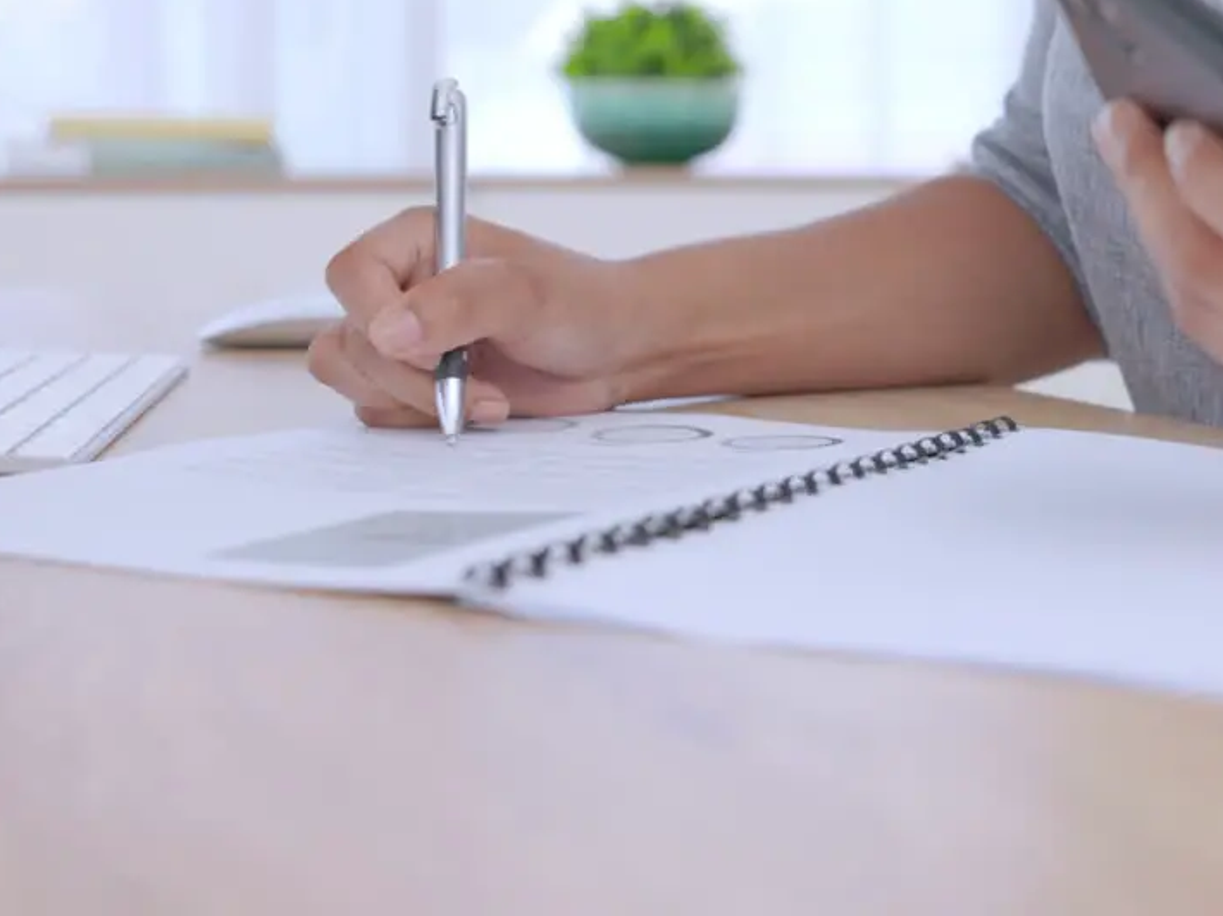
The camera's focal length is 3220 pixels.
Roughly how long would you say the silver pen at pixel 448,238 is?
0.142 meters.
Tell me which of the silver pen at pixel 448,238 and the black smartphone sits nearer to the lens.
The black smartphone.
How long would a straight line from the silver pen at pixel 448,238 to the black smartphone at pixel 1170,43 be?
0.473 meters.
